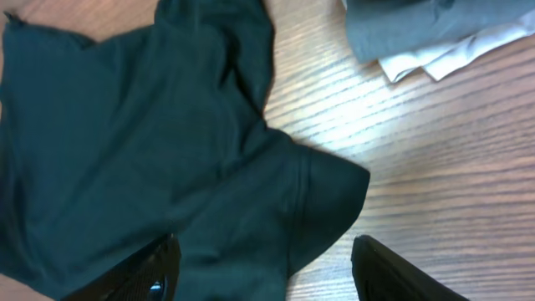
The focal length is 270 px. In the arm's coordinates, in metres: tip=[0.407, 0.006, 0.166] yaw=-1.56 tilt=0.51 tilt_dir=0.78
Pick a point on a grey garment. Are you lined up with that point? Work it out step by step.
Grey garment: pixel (393, 26)
Spot straight below the gripper: (331, 175)
Error right in the image ≈ 0.045 m
Error up in the image ≈ 0.109 m
Image right, in the arm's axes = (cos(yaw), sin(yaw)) = (cos(-1.56), sin(-1.56)) = (0.011, -1.000)
Image up, in the arm's axes = (-sin(yaw), cos(yaw)) = (1.000, 0.011)
Move = error right * image right + error up * image up = 0.045 * (0.011, -1.000) + 0.109 * (1.000, 0.011) = (0.109, -0.044) m
New position = tip + move = (0.407, 0.006) + (0.109, -0.044) = (0.516, -0.038) m
Distance to move = sqrt(0.109^2 + (-0.044)^2) = 0.118 m
Lined up (within 0.02 m)? 0.118 >= 0.02, so no
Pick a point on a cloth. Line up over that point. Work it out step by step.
Cloth: pixel (145, 157)
Spot straight below the gripper: (331, 175)
Error right in the image ≈ -0.222 m
Error up in the image ≈ 0.006 m
Image right, in the arm's axes = (cos(yaw), sin(yaw)) = (cos(-1.56), sin(-1.56)) = (0.011, -1.000)
Image up, in the arm's axes = (-sin(yaw), cos(yaw)) = (1.000, 0.011)
Move = error right * image right + error up * image up = -0.222 * (0.011, -1.000) + 0.006 * (1.000, 0.011) = (0.004, 0.222) m
New position = tip + move = (0.407, 0.006) + (0.004, 0.222) = (0.411, 0.228) m
Distance to move = sqrt(0.004^2 + 0.222^2) = 0.222 m
Lined up already (within 0.02 m)? 0.222 >= 0.02, so no
